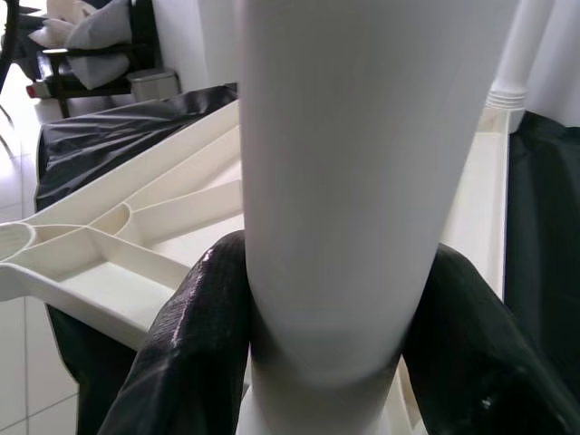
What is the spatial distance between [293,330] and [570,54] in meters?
0.588

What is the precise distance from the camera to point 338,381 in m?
0.069

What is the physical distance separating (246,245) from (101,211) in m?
0.192

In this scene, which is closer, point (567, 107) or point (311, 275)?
point (311, 275)

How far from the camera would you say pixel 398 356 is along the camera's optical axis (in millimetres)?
73

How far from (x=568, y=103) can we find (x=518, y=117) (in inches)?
3.97

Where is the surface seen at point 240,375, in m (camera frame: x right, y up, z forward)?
(-0.009, -0.029, 0.064)

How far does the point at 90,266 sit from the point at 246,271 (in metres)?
0.159

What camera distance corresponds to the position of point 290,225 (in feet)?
0.180

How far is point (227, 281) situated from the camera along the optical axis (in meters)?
0.065

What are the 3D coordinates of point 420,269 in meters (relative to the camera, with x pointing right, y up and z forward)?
(0.022, -0.009, 0.061)

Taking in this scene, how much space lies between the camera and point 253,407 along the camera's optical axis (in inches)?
3.34

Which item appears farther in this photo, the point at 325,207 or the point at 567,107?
the point at 567,107

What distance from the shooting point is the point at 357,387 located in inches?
2.77

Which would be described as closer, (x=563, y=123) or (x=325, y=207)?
(x=325, y=207)

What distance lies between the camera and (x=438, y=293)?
6.5cm

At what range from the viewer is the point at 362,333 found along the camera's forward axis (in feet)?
0.204

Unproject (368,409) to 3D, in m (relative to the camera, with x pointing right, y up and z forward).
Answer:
(0.016, -0.041, 0.076)

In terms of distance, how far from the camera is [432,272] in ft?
0.221

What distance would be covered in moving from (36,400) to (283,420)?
40.03 inches
